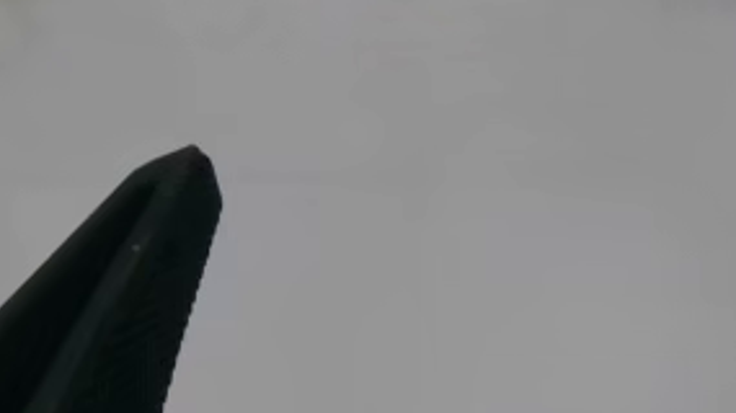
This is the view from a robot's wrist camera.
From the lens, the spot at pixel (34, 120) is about 0.374 m away.
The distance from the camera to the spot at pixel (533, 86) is 0.374 m.
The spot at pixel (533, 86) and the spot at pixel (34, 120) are 0.215 m apart.
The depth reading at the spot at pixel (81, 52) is 0.411 m.
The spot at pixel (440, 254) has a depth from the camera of 0.305 m.
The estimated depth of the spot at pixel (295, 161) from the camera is 0.347 m.
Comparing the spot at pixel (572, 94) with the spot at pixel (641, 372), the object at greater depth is the spot at pixel (572, 94).
